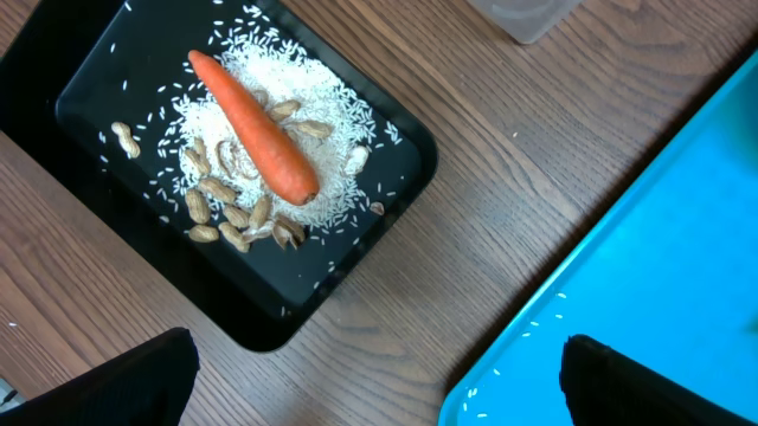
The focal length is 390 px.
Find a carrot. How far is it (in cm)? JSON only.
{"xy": [288, 173], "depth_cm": 23.7}
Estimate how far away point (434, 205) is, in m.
0.271
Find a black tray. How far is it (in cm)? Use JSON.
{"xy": [64, 99], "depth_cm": 28.8}
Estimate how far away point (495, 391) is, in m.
0.274
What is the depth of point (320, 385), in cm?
29.2
